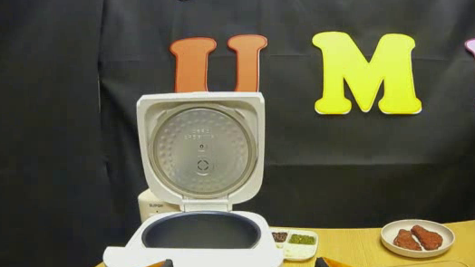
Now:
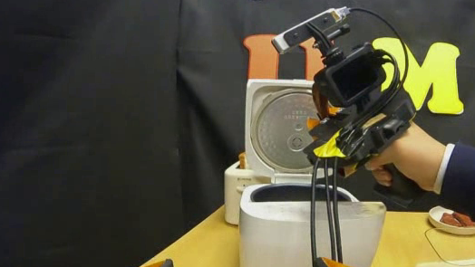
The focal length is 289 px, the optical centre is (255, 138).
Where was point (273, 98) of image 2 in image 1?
[168, 116]
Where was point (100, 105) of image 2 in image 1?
[20, 126]
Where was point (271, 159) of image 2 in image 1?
[176, 185]
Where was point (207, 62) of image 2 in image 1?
[132, 73]
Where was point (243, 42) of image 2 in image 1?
[170, 48]
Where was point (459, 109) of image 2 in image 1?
[416, 107]
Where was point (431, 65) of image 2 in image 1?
[382, 60]
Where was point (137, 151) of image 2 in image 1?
[63, 171]
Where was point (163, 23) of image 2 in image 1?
[86, 34]
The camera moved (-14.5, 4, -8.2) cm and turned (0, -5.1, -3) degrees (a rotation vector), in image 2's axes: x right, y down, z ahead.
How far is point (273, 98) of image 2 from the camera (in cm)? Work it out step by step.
Match in image 1: (168, 116)
Lens distortion: too large to triangulate
Estimated depth ~ 58.6 cm
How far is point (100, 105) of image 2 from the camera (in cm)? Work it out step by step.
Match in image 1: (20, 126)
Lens distortion: too large to triangulate
Estimated depth ~ 74.3 cm
